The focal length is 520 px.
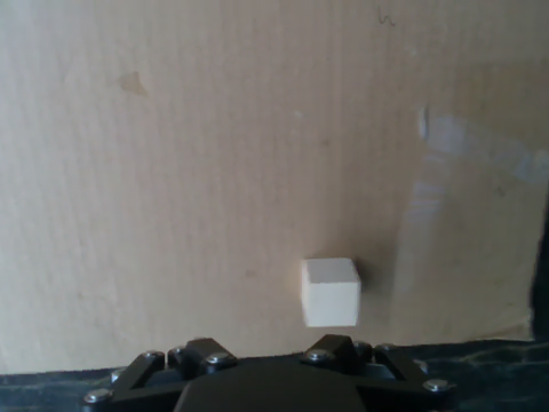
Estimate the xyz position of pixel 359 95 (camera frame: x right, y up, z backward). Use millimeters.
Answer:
(47, 61, -285)

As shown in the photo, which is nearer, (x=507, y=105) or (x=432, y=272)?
(x=507, y=105)

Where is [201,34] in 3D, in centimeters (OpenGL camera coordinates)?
(-3.8, 8.9, -27.0)

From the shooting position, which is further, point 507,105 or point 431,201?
point 431,201

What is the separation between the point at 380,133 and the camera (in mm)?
294

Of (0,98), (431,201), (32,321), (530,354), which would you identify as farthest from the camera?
(530,354)

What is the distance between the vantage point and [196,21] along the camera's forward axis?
268 mm

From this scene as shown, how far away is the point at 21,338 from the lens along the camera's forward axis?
33.8 centimetres

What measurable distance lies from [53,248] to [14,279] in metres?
0.034

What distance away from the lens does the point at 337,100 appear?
0.286 metres

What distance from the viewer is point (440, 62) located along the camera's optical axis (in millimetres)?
281

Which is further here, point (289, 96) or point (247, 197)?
point (247, 197)

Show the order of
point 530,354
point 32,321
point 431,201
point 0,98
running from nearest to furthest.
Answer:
point 0,98 → point 431,201 → point 32,321 → point 530,354

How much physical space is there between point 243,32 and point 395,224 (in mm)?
144

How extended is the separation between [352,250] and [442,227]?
0.057 metres

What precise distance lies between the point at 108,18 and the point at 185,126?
0.218 ft

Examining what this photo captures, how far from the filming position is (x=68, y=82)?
0.276 metres

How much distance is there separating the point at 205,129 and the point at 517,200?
193 mm

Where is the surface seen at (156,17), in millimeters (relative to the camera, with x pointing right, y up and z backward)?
(-61, 97, -266)

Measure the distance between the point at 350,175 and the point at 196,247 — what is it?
103mm

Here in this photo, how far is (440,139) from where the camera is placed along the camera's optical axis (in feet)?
0.975

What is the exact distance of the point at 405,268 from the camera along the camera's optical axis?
329 mm

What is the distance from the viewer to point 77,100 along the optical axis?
280mm
